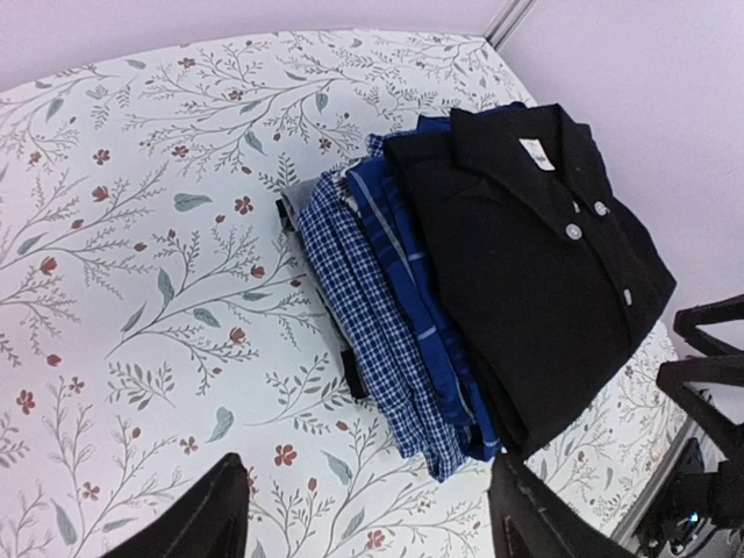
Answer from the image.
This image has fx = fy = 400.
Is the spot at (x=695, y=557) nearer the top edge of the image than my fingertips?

no

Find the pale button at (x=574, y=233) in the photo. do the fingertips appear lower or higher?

lower

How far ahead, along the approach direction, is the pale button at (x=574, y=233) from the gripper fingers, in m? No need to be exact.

0.16 m

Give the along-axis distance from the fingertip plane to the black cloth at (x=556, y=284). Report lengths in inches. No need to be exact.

5 in

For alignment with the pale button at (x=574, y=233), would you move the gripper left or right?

right

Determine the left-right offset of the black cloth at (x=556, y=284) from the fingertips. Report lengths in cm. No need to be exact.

11 cm right

